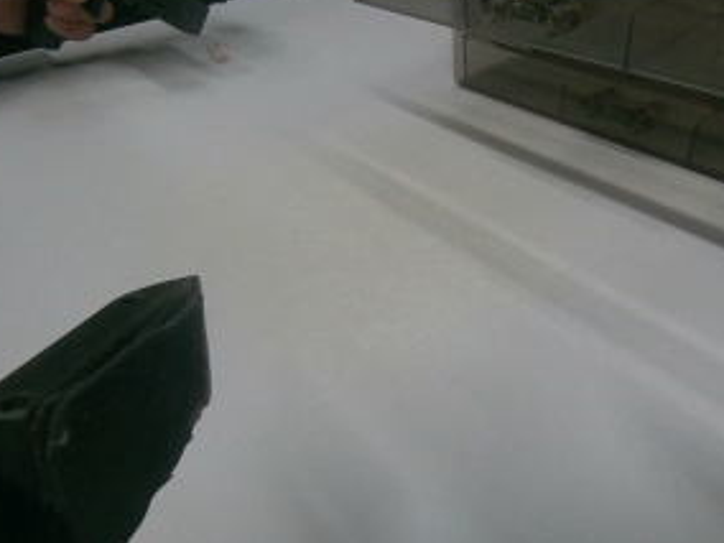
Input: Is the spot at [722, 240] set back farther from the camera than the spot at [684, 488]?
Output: Yep.
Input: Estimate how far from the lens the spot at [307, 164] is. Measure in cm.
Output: 28.9
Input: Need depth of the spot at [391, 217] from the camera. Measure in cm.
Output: 24.4
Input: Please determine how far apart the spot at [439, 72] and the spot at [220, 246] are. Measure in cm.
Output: 20.0
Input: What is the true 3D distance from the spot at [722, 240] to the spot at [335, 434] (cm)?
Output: 16.3
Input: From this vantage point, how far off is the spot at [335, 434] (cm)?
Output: 16.5
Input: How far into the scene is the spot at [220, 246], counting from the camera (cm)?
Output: 24.6
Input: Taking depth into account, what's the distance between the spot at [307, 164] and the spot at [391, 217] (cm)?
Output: 6.9
